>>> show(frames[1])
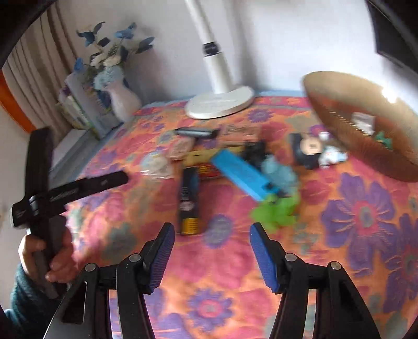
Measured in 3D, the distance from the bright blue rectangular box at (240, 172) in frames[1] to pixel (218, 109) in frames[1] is 18 centimetres.
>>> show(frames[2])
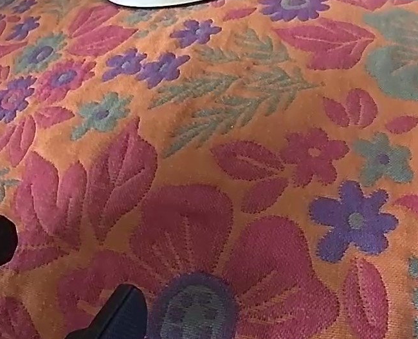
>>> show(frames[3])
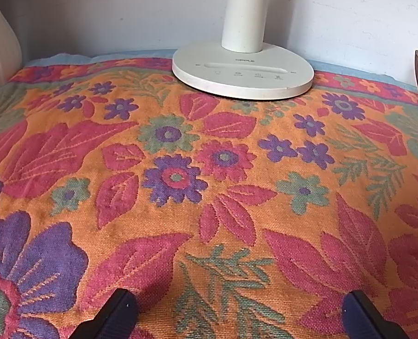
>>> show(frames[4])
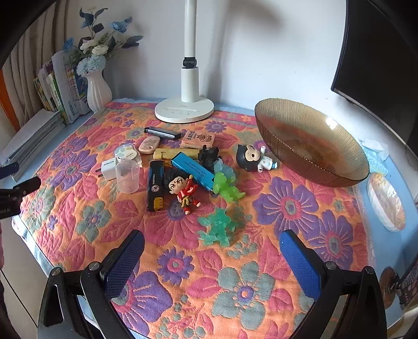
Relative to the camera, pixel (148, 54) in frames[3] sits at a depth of 33 centimetres.
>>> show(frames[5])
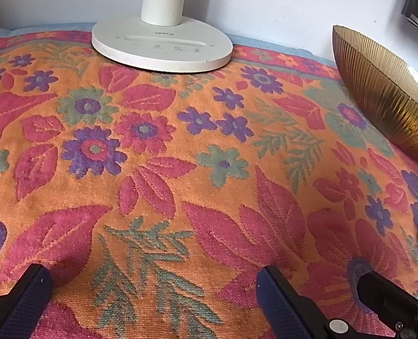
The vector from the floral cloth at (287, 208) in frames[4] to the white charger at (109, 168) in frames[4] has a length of 28 centimetres.
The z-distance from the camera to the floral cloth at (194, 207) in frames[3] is 16 centimetres.
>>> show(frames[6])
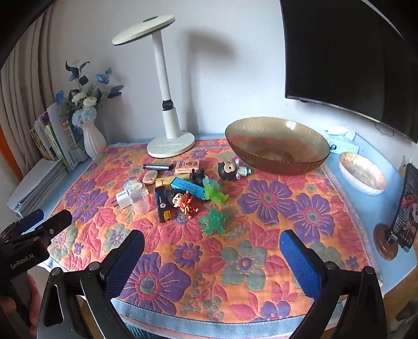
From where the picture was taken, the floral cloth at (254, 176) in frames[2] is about 16 centimetres away.
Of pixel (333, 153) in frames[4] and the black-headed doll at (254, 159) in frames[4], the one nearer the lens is the black-headed doll at (254, 159) in frames[4].
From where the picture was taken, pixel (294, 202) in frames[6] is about 28 centimetres away.
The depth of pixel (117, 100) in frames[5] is 20 centimetres.
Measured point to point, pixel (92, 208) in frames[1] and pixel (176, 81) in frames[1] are 44 centimetres apart.
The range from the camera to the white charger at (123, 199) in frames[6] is 29 centimetres.
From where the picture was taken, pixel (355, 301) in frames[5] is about 13 centimetres away.
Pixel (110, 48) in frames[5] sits 23 centimetres from the camera.
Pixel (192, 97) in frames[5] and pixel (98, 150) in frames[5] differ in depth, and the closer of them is pixel (98, 150) in frames[5].
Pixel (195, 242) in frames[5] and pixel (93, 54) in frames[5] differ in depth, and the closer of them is pixel (195, 242) in frames[5].
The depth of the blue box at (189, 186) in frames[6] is 31 centimetres.
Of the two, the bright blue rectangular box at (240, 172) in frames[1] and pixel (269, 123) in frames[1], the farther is pixel (269, 123) in frames[1].
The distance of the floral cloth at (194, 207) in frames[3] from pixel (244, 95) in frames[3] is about 13 centimetres.
